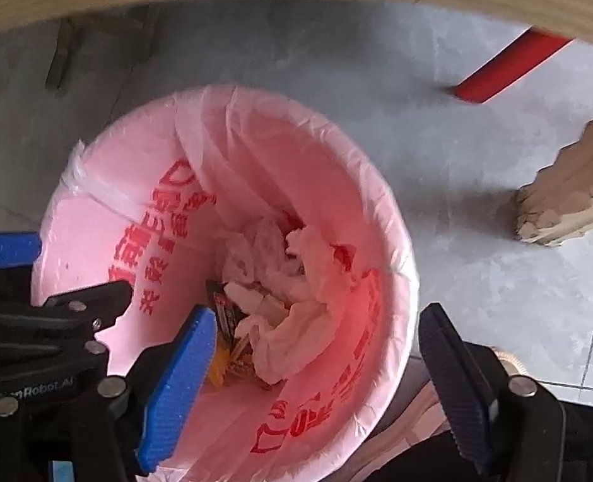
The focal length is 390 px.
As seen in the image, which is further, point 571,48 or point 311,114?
point 571,48

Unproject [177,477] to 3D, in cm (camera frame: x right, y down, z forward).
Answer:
(-7.3, 14.5, 19.7)

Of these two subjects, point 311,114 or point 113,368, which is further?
point 113,368

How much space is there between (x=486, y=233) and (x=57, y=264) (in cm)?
45.8

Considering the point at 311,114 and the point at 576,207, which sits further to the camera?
the point at 576,207

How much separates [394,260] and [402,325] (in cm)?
3.3

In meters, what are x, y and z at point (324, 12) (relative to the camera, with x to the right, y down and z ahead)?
(0.042, -0.366, 0.547)

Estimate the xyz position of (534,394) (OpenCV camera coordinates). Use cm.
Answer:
(5.0, 3.4, 6.7)

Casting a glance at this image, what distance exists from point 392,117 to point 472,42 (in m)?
0.190

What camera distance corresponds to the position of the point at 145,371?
8.6 centimetres

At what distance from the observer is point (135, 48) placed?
0.596m

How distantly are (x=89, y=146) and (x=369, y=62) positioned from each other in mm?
419

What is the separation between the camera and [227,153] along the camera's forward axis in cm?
28.0

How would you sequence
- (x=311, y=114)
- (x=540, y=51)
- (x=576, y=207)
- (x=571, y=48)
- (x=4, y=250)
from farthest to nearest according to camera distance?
1. (x=571, y=48)
2. (x=540, y=51)
3. (x=576, y=207)
4. (x=311, y=114)
5. (x=4, y=250)

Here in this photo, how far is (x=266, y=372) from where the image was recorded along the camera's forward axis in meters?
0.368

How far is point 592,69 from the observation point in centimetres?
43.7

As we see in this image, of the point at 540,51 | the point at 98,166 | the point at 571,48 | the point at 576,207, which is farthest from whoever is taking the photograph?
the point at 571,48

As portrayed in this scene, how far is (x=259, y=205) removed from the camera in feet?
1.224

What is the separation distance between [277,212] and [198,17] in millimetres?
453

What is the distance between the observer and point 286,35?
55.2cm

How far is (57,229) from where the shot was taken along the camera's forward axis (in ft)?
0.816

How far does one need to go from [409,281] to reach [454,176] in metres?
0.325

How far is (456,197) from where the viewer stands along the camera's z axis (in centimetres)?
45.6
